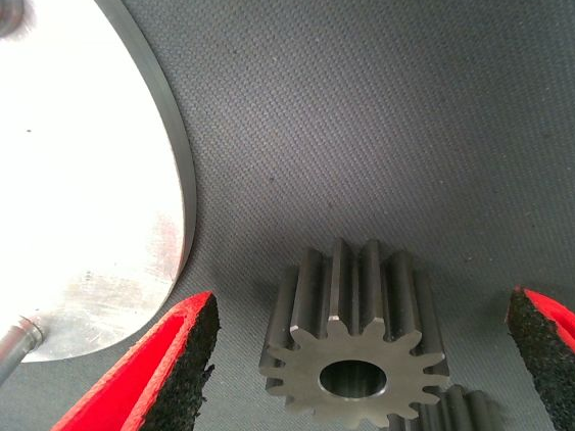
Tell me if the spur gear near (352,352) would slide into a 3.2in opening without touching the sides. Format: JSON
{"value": true}
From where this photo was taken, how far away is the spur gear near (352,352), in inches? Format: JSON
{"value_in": 3.1}
